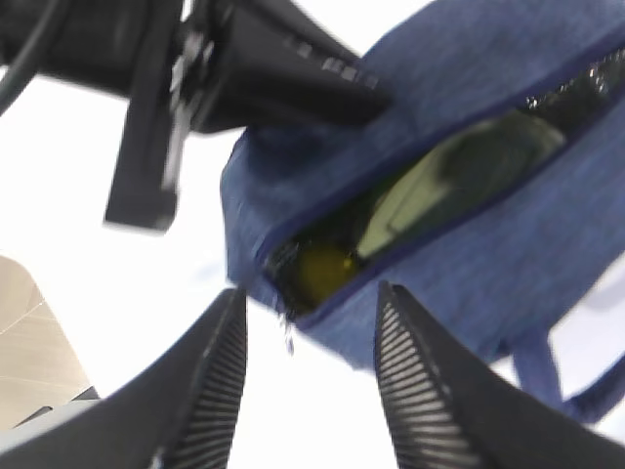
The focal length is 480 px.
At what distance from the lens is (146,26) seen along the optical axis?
15.9 centimetres

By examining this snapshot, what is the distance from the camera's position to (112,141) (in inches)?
17.03

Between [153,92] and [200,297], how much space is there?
0.830 feet

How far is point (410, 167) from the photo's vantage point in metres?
0.18

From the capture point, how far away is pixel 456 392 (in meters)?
0.07

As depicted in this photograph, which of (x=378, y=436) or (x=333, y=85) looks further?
(x=378, y=436)

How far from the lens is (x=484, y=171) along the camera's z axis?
0.590 feet

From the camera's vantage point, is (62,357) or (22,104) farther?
(62,357)

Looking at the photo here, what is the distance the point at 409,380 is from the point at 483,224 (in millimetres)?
104

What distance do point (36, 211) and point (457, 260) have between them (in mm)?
377

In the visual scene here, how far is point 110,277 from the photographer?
0.39 m

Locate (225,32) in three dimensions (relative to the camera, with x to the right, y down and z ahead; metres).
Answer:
(-0.031, -0.064, 0.166)

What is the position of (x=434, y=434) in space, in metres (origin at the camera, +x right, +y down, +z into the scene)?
(0.018, 0.033, 0.074)

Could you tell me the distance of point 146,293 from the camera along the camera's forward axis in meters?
0.38

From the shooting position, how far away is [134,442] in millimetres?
61

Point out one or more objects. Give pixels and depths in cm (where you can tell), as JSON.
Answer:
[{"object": "yellow lemon", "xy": [323, 269]}, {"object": "lunch box", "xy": [410, 199], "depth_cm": 18.5}]

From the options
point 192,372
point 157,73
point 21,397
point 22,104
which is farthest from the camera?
point 21,397
